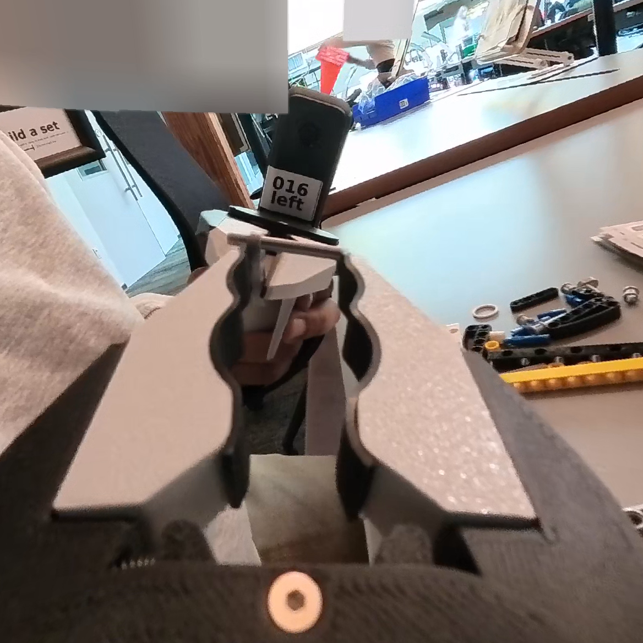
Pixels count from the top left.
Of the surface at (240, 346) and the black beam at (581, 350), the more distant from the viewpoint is the black beam at (581, 350).
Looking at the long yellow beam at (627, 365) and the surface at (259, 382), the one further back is the surface at (259, 382).
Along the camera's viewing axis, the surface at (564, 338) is 10.1 in out.
